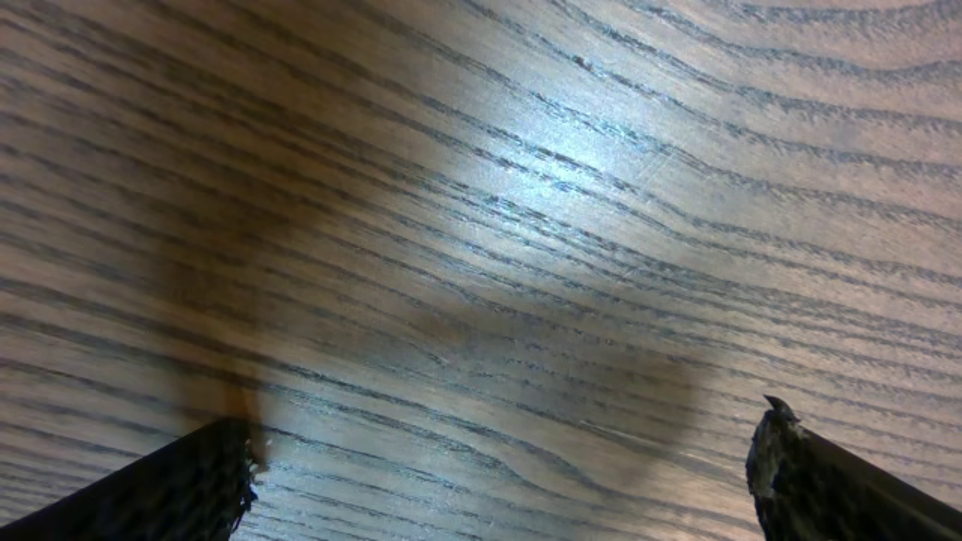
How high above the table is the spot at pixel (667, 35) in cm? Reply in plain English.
The spot at pixel (667, 35) is 0.0 cm above the table.
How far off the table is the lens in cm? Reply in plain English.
The camera is 9.1 cm above the table.
